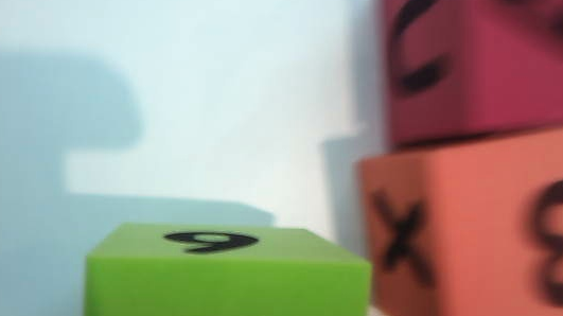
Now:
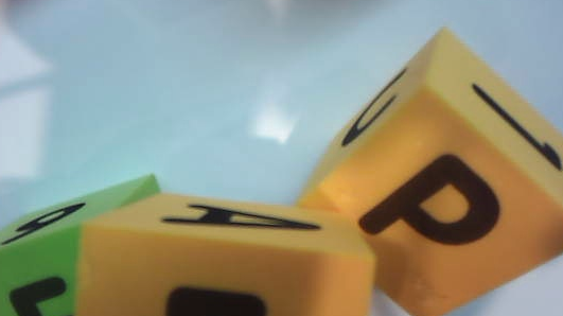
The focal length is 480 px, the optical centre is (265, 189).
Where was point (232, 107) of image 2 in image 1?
out of view
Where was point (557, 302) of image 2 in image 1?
out of view
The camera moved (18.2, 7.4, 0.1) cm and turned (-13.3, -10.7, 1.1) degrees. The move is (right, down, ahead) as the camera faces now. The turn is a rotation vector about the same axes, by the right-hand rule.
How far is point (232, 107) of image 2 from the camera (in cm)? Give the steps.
Match in image 1: out of view, so can't triangulate
Depth ≈ 16.6 cm
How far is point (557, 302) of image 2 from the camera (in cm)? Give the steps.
Match in image 1: out of view, so can't triangulate
Depth ≈ 18.2 cm
